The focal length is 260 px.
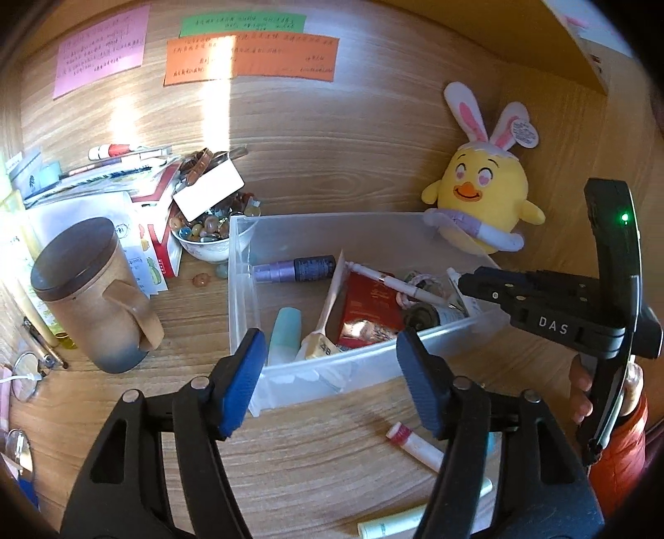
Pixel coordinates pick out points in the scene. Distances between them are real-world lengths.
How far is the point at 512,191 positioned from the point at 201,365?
429mm

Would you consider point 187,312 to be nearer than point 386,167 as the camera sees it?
Yes

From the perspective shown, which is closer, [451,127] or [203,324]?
[203,324]

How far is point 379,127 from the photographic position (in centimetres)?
32.5

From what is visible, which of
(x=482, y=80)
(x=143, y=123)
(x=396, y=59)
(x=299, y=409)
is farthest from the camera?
(x=482, y=80)

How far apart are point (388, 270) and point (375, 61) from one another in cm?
28.7

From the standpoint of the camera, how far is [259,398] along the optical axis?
0.489ft

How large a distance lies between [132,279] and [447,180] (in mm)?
427

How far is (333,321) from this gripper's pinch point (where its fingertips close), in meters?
0.086

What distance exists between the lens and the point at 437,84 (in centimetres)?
29.3

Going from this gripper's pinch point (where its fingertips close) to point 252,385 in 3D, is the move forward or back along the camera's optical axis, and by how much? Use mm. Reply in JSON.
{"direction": "back", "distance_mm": 42}

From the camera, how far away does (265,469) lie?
136 mm

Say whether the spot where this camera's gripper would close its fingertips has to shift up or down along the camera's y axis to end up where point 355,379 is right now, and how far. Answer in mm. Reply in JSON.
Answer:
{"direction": "down", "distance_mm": 46}

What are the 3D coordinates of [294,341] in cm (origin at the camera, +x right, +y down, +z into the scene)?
(-3.1, 6.0, 20.3)

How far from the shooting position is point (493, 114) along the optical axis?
0.342 m

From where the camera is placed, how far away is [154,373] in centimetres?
17.2

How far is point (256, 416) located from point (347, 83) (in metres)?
0.376

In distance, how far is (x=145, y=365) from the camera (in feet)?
0.575

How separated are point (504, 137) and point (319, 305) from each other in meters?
0.382

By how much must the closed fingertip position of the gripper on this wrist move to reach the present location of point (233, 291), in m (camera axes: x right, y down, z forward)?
(-0.064, -0.020, 0.028)

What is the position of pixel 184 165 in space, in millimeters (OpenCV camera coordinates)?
(-174, -123, 248)

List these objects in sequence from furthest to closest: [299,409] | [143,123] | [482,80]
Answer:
[482,80], [143,123], [299,409]

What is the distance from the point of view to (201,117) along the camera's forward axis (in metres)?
0.238

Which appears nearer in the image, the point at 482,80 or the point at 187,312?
the point at 187,312

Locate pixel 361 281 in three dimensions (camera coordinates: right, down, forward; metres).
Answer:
(0.033, 0.013, 0.277)

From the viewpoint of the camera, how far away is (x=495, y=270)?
19.6 cm

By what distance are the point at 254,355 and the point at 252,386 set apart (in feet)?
0.043
